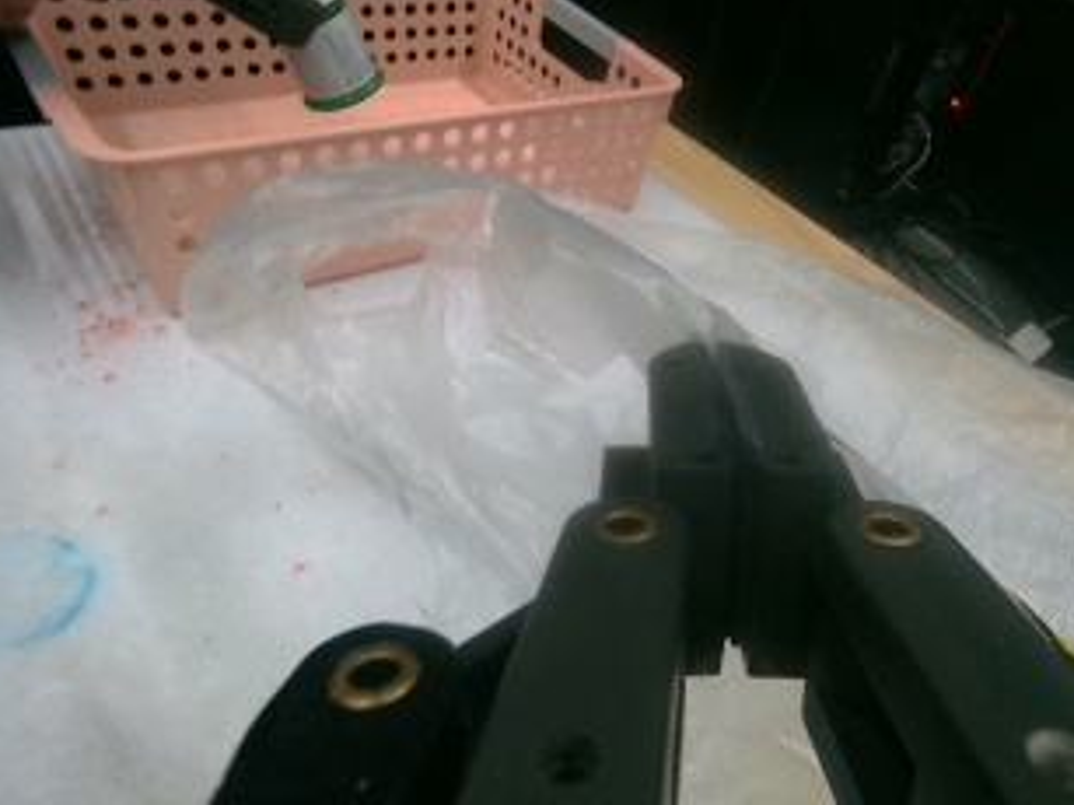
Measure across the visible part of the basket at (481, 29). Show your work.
Physical span ≈ 27.2 cm
Opposite edges: (78, 151), (664, 108)
Span in pixels = √((664 − 78)² + (151 − 108)²) = 588 px
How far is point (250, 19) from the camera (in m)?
0.31
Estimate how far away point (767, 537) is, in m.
0.08
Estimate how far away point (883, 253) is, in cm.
184.8
